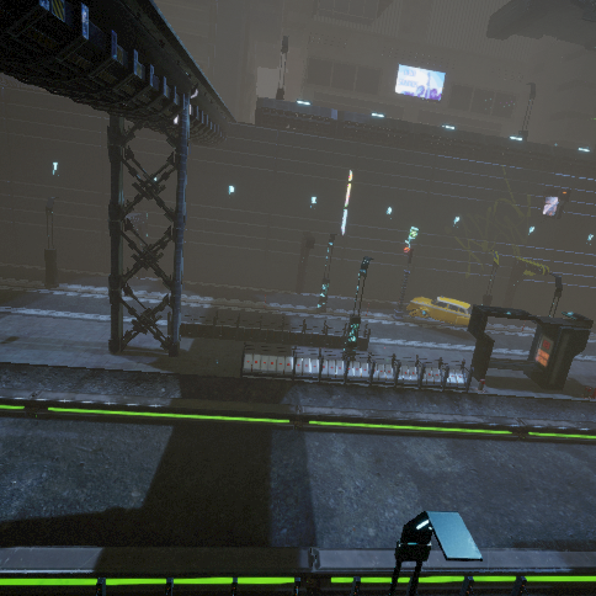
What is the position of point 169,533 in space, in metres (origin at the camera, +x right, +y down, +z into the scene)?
(-3.50, 6.47, 11.27)

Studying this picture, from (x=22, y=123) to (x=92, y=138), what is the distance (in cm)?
442

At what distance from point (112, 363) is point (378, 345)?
13837 millimetres

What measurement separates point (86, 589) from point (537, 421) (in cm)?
1760

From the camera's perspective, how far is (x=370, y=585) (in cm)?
1009

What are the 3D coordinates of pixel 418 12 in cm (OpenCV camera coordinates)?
(1253, -2963, 3944)

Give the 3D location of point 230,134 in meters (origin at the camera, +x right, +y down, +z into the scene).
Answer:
(-4.71, -11.69, 28.19)

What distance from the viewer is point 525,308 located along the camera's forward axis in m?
33.6

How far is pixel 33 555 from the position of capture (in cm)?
960

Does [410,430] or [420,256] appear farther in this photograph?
[420,256]

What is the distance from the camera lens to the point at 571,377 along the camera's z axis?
21.7 m

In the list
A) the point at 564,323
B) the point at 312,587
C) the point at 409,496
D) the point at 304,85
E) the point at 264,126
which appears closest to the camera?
the point at 312,587

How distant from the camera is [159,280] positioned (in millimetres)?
30537

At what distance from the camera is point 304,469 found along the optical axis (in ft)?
46.4

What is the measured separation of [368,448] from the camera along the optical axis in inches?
614

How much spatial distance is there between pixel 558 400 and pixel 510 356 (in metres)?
4.91

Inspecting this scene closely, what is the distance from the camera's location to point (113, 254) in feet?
56.4

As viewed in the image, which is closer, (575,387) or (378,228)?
(575,387)

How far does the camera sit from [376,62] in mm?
40572

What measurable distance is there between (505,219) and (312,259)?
1621 cm

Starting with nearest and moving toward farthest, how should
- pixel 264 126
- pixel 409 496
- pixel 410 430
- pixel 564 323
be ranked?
1. pixel 409 496
2. pixel 410 430
3. pixel 564 323
4. pixel 264 126

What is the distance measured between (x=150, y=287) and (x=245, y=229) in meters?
7.98
